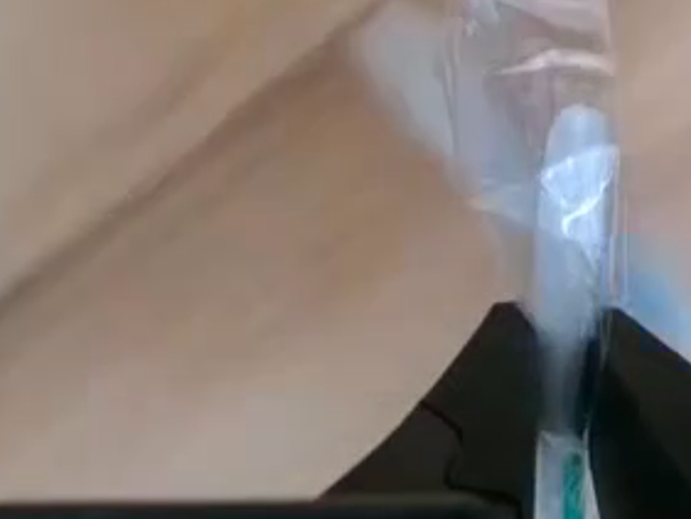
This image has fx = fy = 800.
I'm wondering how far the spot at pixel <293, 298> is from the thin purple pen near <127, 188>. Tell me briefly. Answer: This image doesn't seem to have a thin purple pen in it.
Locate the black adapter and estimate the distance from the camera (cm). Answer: I can't see the black adapter here.
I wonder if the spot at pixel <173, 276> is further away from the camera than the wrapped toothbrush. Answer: Yes.
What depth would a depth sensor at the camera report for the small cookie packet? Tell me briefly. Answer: I can't answer that: there isn't a small cookie packet in the photo.
